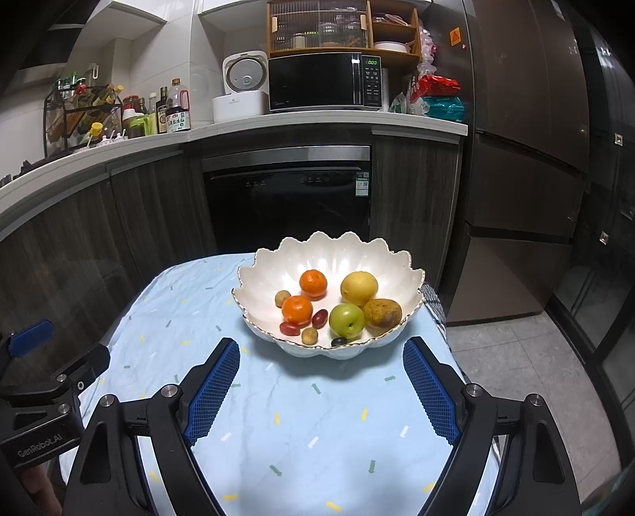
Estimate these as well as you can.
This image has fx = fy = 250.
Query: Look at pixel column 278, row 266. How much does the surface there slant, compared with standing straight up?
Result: ~37 deg
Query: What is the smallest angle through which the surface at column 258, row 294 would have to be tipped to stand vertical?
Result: ~40 deg
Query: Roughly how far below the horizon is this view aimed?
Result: ~29 deg
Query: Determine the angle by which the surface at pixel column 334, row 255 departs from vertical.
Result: ~38 deg
